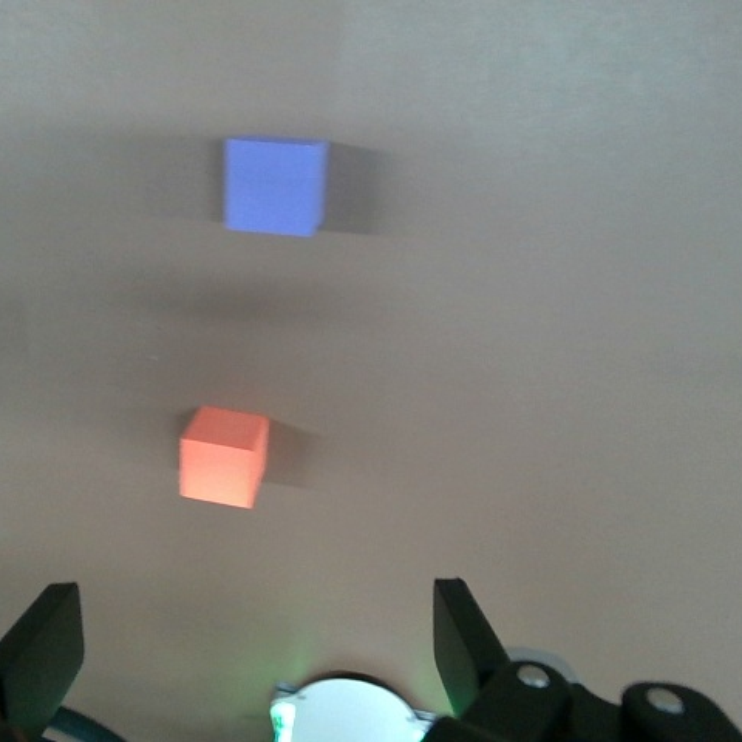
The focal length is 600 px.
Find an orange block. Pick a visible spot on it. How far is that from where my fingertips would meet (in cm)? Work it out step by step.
Where the fingertips would meet: at (258, 591), depth ≈ 16.4 cm
Orange block: at (223, 444), depth ≈ 50.5 cm
Ahead = object depth − fingertip depth = 50.5 − 16.4 = 34.1 cm
Right of the fingertips ≈ -5.2 cm
Down from the fingertips ≈ 0.0 cm
Straight-line distance = √(ahead² + right² + down²) = √(34.1² + (-5.2)² + 0.0²) = 34.5 cm
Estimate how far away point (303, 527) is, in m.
0.599
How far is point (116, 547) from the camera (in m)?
0.658
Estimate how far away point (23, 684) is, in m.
0.118
